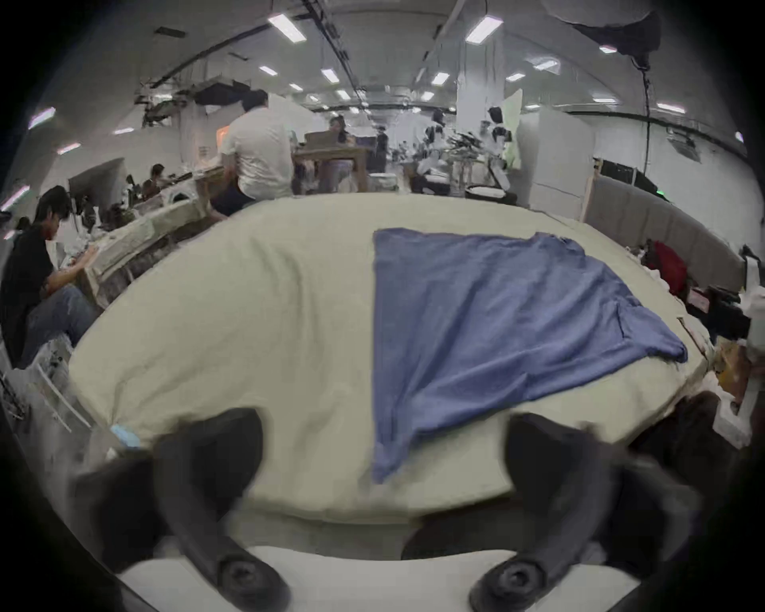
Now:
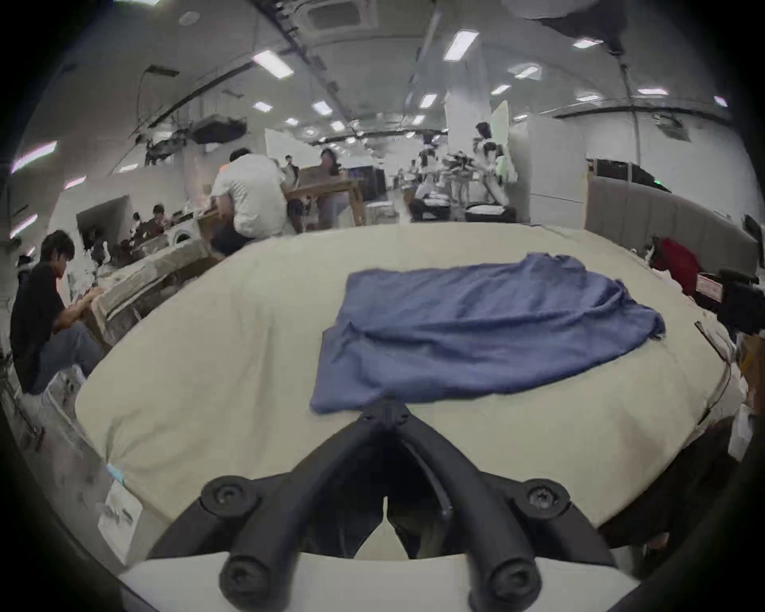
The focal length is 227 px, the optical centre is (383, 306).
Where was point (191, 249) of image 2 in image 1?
[190, 208]
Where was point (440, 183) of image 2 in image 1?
[442, 161]
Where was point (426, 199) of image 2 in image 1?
[427, 175]
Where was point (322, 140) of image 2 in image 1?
[325, 108]
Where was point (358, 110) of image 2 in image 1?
[366, 81]
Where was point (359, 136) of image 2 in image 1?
[364, 107]
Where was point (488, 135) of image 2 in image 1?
[499, 120]
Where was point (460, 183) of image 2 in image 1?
[462, 163]
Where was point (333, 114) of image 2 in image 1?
[340, 83]
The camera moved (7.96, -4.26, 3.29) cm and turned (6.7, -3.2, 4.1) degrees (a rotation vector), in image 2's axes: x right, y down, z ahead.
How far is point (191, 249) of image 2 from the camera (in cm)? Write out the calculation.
Same point in image 1: (190, 208)
Lens distortion: too large to triangulate
Estimated depth ≈ 134.9 cm
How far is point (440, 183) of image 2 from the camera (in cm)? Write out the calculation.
Same point in image 1: (442, 161)
Lens distortion: too large to triangulate
Estimated depth ≈ 346.1 cm
